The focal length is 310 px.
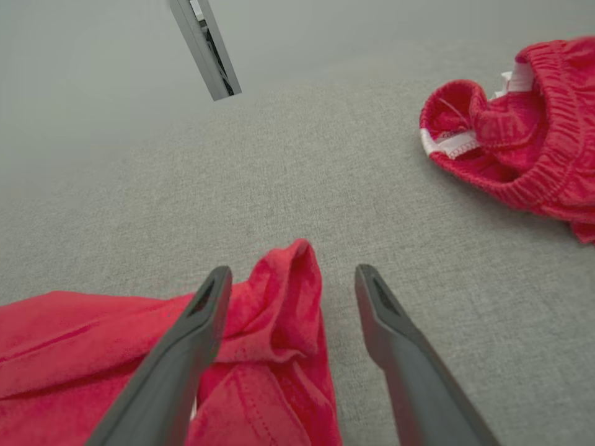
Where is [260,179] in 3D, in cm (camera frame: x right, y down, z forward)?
(-2.9, -3.3, 23.1)

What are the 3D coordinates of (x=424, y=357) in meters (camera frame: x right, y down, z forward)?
(0.029, 0.031, 0.071)

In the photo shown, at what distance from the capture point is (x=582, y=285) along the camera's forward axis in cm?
14.0

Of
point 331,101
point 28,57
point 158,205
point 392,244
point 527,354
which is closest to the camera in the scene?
point 527,354

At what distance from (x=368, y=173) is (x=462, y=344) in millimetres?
117

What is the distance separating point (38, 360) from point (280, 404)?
0.127 meters

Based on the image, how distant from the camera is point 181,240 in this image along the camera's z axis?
0.684 ft

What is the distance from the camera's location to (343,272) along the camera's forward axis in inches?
6.57

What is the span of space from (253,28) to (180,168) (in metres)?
0.449

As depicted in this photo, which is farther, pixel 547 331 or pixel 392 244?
pixel 392 244

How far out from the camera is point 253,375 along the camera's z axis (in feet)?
0.366

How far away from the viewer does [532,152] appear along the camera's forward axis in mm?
151

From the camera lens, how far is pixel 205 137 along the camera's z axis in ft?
1.003

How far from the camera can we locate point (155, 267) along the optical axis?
19.8 centimetres

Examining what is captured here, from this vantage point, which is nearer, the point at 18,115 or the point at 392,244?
the point at 392,244

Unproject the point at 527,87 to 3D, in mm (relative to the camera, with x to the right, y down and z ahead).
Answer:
(147, -87, 196)

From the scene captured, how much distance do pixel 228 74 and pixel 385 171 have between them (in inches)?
21.50

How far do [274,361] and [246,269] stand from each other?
7.8 cm

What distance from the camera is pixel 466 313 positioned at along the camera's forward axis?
0.472 feet

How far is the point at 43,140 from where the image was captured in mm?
653

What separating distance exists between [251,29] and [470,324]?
63.2 centimetres

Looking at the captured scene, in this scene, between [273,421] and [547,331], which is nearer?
[273,421]

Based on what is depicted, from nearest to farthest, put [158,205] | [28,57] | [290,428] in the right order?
1. [290,428]
2. [158,205]
3. [28,57]
